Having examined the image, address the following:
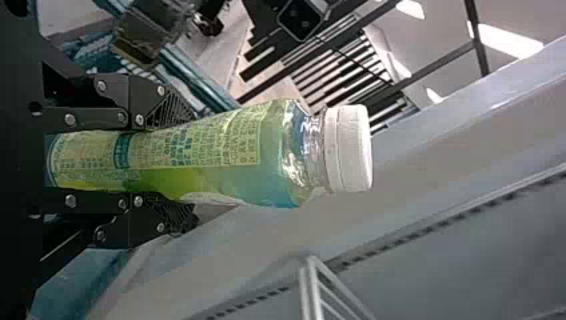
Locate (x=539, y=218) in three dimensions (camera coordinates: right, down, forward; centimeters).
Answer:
(23.4, 5.5, 26.6)

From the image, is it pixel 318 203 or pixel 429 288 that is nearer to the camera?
pixel 318 203

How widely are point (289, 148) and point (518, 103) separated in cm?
17.7

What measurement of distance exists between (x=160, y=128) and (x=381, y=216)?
7.52 inches

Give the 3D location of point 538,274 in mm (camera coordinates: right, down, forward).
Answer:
(283, 130, 325)

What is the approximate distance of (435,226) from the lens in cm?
26.1

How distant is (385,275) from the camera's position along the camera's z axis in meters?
0.30

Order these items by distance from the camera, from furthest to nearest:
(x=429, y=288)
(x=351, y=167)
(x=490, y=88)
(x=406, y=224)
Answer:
(x=429, y=288)
(x=406, y=224)
(x=490, y=88)
(x=351, y=167)

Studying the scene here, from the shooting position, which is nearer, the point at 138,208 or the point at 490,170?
the point at 138,208

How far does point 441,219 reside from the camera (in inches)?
10.10

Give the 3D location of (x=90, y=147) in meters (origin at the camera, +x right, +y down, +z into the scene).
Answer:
(-0.108, -0.006, 0.158)

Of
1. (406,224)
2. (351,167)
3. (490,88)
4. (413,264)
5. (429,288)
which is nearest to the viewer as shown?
(351,167)

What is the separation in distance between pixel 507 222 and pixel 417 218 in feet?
0.30

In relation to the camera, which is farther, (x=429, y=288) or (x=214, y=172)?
(x=429, y=288)

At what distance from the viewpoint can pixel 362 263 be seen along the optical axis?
11.29 inches

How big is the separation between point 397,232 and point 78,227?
0.24m

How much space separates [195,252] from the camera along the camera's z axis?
28.3 centimetres

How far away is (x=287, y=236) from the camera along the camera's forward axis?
262 millimetres

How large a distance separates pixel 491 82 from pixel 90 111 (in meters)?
0.26

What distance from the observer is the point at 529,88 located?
0.637 feet

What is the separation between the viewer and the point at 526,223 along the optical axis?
26.9cm

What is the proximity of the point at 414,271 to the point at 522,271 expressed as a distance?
12.9 cm

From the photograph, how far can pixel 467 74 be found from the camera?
128.25 inches
